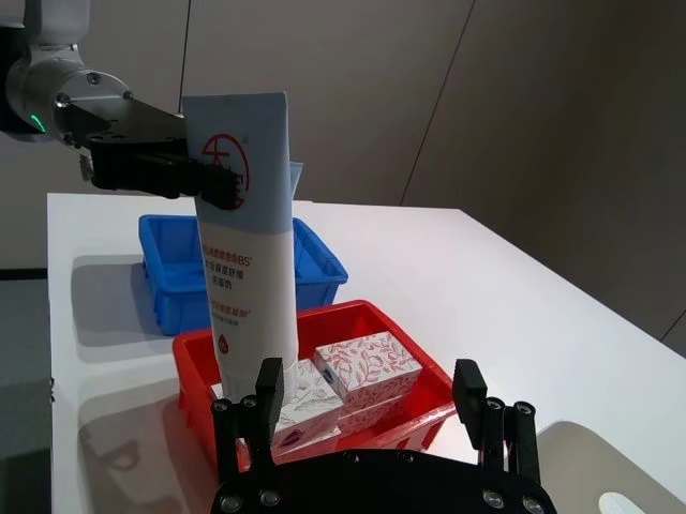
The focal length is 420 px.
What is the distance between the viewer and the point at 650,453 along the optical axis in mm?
571

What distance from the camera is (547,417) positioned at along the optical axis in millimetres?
577

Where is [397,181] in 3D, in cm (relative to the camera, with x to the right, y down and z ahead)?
(23.0, -34.6, 187.1)

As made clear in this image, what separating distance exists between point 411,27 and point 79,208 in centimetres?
131.0

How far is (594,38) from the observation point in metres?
1.940

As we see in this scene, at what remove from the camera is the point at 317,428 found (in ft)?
1.184

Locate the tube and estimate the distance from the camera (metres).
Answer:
(244, 257), 0.241 metres

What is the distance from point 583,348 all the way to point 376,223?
0.458 m

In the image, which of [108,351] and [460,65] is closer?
[108,351]

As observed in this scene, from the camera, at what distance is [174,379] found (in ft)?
1.467

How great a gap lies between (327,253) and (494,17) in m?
1.541

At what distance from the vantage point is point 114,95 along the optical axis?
11.41 inches

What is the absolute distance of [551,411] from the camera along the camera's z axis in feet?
1.934

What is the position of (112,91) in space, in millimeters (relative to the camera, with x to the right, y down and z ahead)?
(-161, -116, 289)

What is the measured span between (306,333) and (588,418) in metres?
0.432

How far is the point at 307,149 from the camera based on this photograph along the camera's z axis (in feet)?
5.176

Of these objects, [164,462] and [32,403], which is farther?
[32,403]

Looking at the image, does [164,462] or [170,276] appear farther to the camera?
[170,276]
